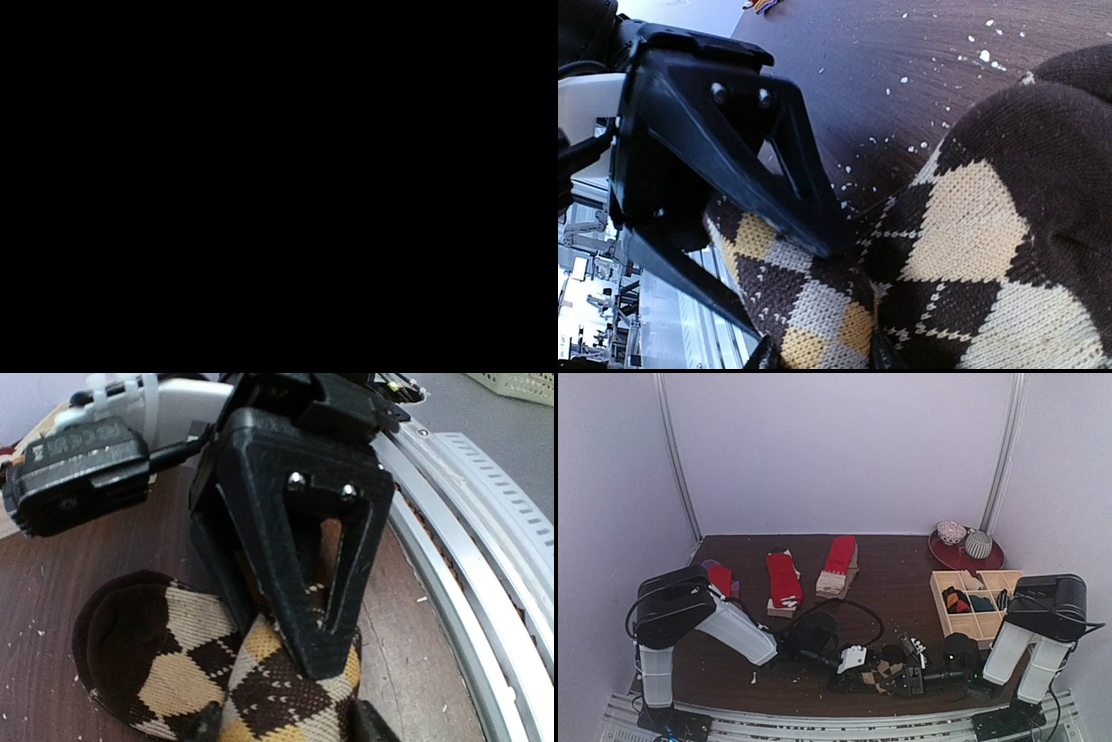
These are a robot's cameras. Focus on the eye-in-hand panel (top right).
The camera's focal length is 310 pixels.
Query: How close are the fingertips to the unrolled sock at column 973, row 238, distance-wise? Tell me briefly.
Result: approx 0.058 m
